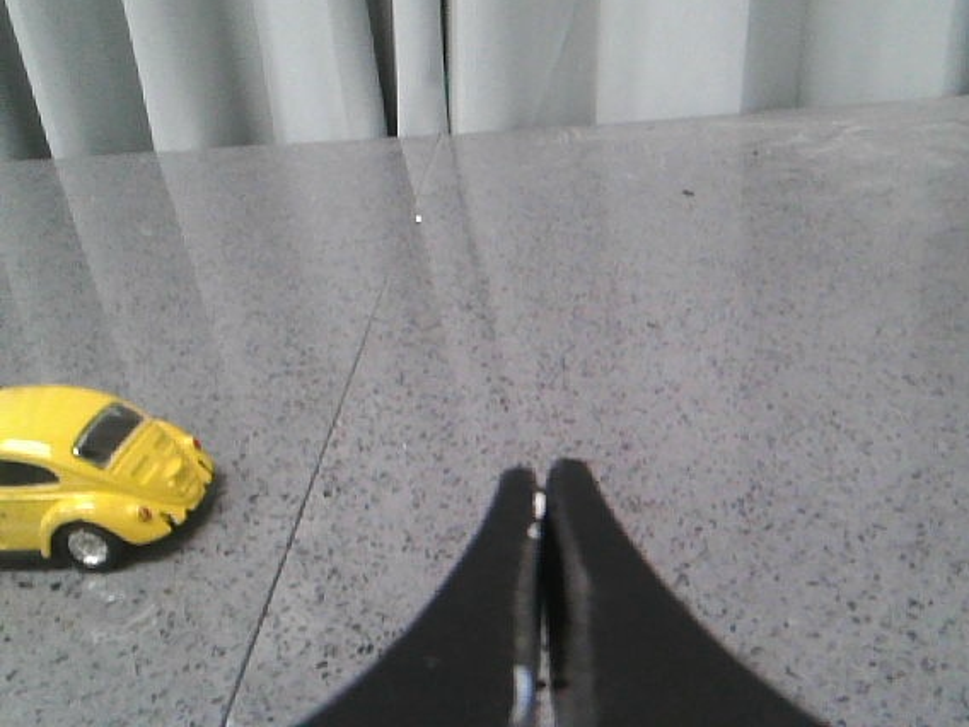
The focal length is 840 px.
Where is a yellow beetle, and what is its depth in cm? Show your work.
Location: (99, 478)
Endpoints: (107, 395), (107, 569)
Apparent size = 569 − 395 = 174 px
True size ≈ 5.1 cm
Depth = focal length × true size ÷ apparent size = 840 × 5.1 ÷ 174 = 24.6 cm
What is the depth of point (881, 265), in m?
0.396
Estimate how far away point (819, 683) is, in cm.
19.2
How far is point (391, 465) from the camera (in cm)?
27.8
